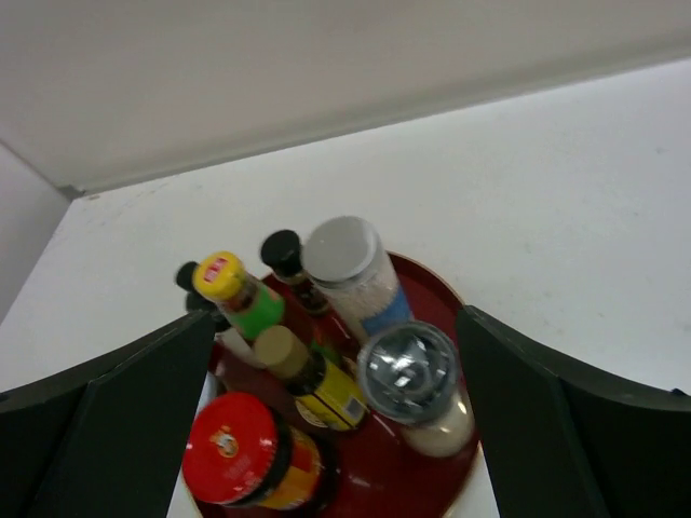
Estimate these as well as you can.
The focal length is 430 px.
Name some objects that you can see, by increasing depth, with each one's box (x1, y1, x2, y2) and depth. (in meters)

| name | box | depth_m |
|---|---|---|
| clear jar with grey lid | [357, 322, 475, 458] | 0.256 |
| red lid jar | [182, 392, 324, 510] | 0.259 |
| yellow cap green bottle | [193, 251, 285, 340] | 0.292 |
| clear jar with grey lid | [302, 216, 412, 344] | 0.300 |
| red round tray | [198, 254, 478, 518] | 0.352 |
| black cap bottle | [260, 230, 330, 316] | 0.385 |

